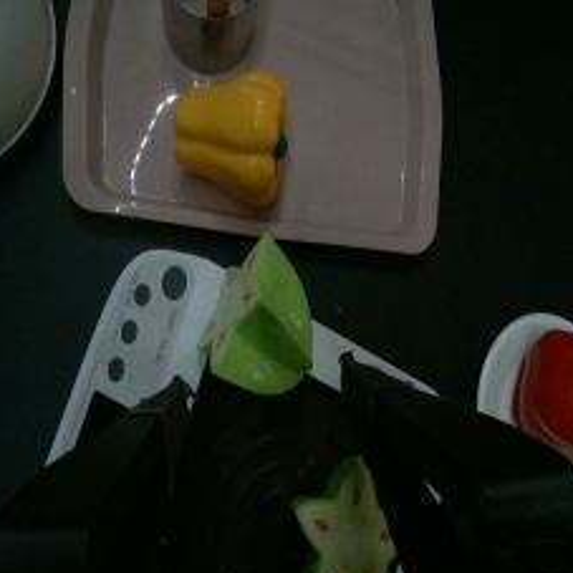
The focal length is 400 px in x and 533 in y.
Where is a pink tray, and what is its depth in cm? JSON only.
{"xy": [362, 76], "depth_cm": 26.5}
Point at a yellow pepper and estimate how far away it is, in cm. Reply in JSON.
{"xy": [230, 135], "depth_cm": 20.3}
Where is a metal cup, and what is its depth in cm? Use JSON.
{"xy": [208, 39], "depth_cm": 22.7}
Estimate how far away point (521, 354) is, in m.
0.251
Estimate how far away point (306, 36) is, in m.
0.262
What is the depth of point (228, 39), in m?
0.230
